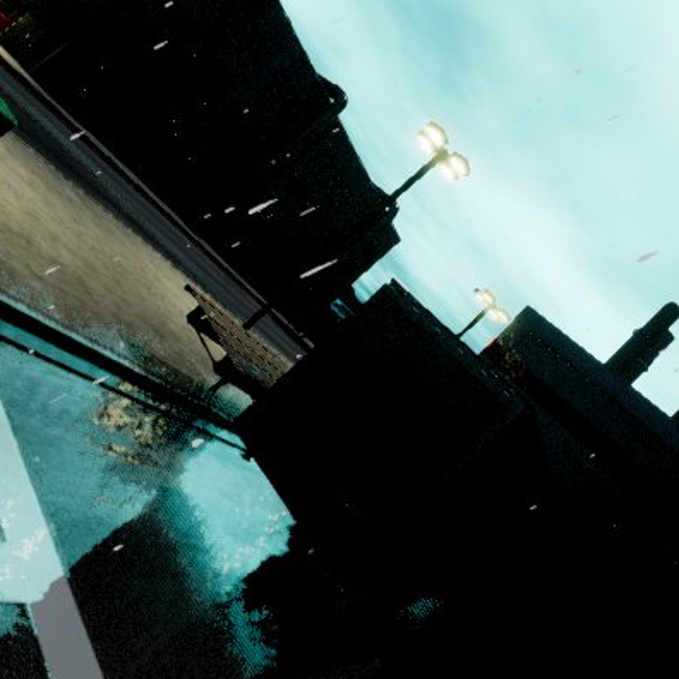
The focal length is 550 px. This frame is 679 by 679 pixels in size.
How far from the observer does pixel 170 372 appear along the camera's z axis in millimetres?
10827

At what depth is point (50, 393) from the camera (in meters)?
7.24

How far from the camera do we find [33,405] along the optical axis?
6.71 m

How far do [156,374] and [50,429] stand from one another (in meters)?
3.43

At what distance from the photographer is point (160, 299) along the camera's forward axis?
49.8 feet

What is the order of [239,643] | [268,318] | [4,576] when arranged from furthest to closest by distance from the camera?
[268,318]
[239,643]
[4,576]

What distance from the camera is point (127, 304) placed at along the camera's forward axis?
12.1 metres

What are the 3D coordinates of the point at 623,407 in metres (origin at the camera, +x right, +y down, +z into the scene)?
(12.70, 3.04, 23.00)

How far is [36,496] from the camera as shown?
216 inches

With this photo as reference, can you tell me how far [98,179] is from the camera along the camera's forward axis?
2537cm

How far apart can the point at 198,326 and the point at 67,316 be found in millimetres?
2101

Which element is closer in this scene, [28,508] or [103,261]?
[28,508]

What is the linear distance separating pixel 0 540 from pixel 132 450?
3.07 meters

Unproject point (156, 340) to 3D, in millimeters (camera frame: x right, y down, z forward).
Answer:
(-3613, 14, 11813)

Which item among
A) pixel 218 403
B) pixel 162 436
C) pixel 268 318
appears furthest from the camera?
pixel 268 318

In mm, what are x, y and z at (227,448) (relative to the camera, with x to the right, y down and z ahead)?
(-2080, 2097, 11029)

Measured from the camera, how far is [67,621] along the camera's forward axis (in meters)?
4.60

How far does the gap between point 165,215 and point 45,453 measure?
33.9 m

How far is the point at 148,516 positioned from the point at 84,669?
245 cm

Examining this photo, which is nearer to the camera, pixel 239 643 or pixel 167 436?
pixel 239 643

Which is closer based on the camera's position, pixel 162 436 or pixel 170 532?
pixel 170 532

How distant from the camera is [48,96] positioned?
3219cm

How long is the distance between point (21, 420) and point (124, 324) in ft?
15.5
